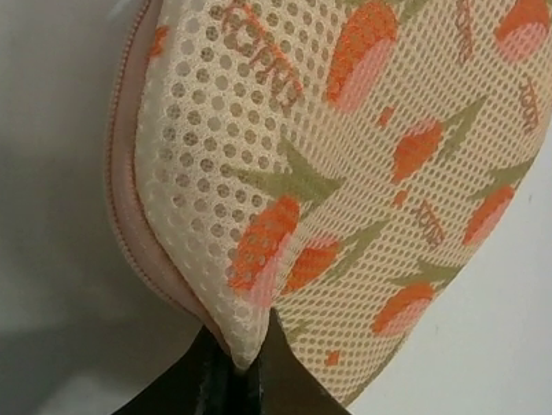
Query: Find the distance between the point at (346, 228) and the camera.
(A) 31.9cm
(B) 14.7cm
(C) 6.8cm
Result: B
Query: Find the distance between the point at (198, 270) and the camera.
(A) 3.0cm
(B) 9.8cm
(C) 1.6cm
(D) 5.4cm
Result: B
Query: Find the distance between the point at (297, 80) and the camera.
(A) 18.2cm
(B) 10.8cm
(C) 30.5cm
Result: B
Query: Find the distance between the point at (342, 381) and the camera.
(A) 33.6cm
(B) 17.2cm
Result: B
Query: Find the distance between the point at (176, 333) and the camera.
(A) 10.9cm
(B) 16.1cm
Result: B
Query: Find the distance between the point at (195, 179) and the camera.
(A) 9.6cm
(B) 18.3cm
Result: A
